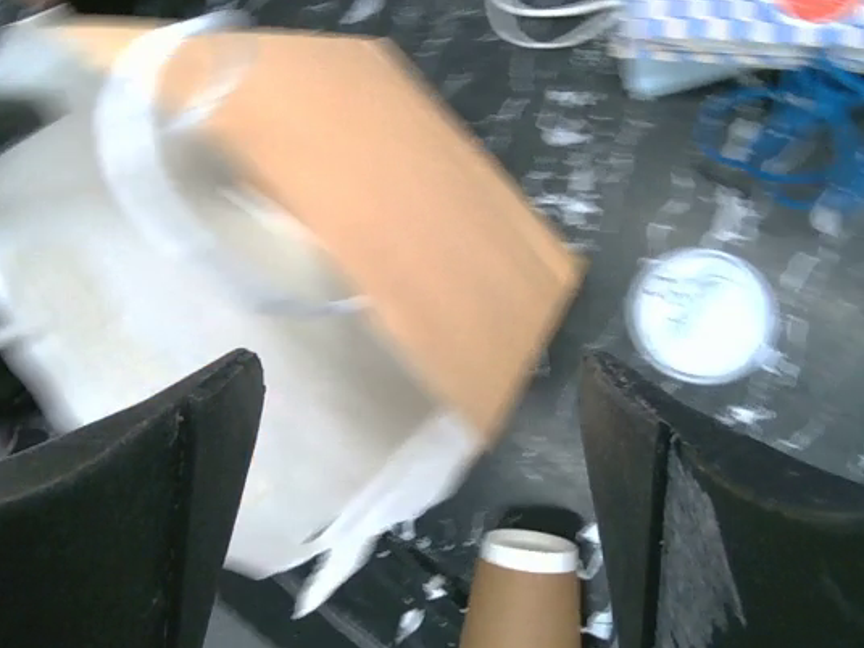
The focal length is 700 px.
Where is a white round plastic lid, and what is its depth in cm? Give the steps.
Position in the image: (700, 305)
Opposite edges: (631, 292), (770, 338)
Size in the image = √((770 - 631)² + (338 - 292)²) = 146 px
Actual size ≈ 9.3 cm
Depth = focal length × actual size / size in the image = 700 × 9.3 / 146 = 44.6 cm
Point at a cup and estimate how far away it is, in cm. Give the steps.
Position in the image: (519, 627)
Opposite edges: (471, 594), (579, 594)
Size in the image = 579 - 471 = 108 px
Actual size ≈ 7.1 cm
Depth = focal length × actual size / size in the image = 700 × 7.1 / 108 = 46.0 cm
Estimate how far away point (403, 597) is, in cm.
52.4
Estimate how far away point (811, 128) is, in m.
0.450
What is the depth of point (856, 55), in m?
0.381
